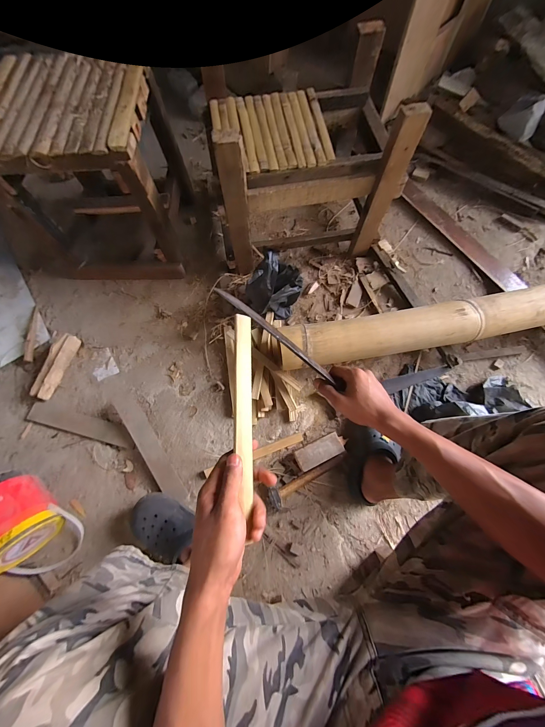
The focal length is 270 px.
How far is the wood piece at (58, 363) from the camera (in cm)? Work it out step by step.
Edge pixels: (72, 335), (36, 399)
Actual size ≈ 21.6 cm
Apparent size = sqrt((72 - 36)^2 + (399 - 335)^2) = 73 px
Distance = focal length * actual size / apparent size = 270 * 21.6 / 73 = 79.9 cm
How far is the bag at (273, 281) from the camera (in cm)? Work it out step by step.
Edge pixels: (290, 264), (260, 315)
Actual size ≈ 16.4 cm
Apparent size = sqrt((290 - 260)^2 + (315 - 264)^2) = 59 px
Distance = focal length * actual size / apparent size = 270 * 16.4 / 59 = 75.1 cm
